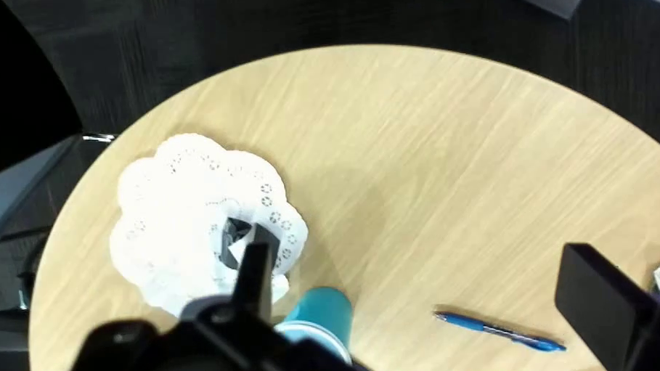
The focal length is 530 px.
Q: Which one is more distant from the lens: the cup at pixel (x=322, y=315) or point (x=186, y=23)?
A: Point (x=186, y=23).
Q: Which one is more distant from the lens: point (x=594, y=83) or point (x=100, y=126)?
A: Point (x=100, y=126).
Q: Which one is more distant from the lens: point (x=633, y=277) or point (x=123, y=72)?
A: Point (x=123, y=72).
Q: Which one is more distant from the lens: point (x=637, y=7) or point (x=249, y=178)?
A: Point (x=637, y=7).
